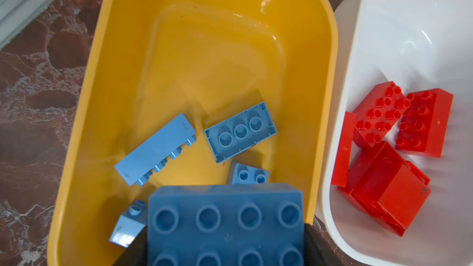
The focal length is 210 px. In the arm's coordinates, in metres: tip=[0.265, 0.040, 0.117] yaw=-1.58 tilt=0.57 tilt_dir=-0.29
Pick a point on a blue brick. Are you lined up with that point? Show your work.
Blue brick: pixel (226, 231)
Going straight down, the gripper lands at: (226, 239)
Offset right in the picture ≈ -0.003 m
Offset up in the picture ≈ 0.010 m
Picture right, in the arm's axes = (cos(yaw), sin(yaw)) = (cos(-1.58), sin(-1.58)) = (-0.009, -1.000)
Picture up, in the arm's axes = (-sin(yaw), cos(yaw)) = (1.000, -0.009)
Move = offset right × picture right + offset up × picture up = -0.003 × (-0.009, -1.000) + 0.010 × (1.000, -0.009) = (0.010, 0.003) m
New position = tip + move = (0.265, 0.040) + (0.010, 0.003) = (0.275, 0.043) m
Distance to move = √(0.010² + 0.003²) = 0.010 m
Lined up (within 0.02 m)? 0.010 < 0.02, so yes
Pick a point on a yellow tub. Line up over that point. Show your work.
Yellow tub: pixel (215, 33)
Going straight down, the gripper lands at: (226, 239)
Offset right in the picture ≈ 0.009 m (measured parallel to the ground, though from here the point appears left of the landing spot)
Offset up in the picture ≈ 0.138 m
Picture right, in the arm's axes = (cos(yaw), sin(yaw)) = (cos(-1.58), sin(-1.58)) = (-0.009, -1.000)
Picture up, in the arm's axes = (-sin(yaw), cos(yaw)) = (1.000, -0.009)
Move = offset right × picture right + offset up × picture up = 0.009 × (-0.009, -1.000) + 0.138 × (1.000, -0.009) = (0.138, -0.010) m
New position = tip + move = (0.265, 0.040) + (0.138, -0.010) = (0.403, 0.030) m
Distance to move = √(0.138² + (-0.010)²) = 0.138 m
Lined up before moving (within 0.02 m)? 0.138 ≥ 0.02, so no
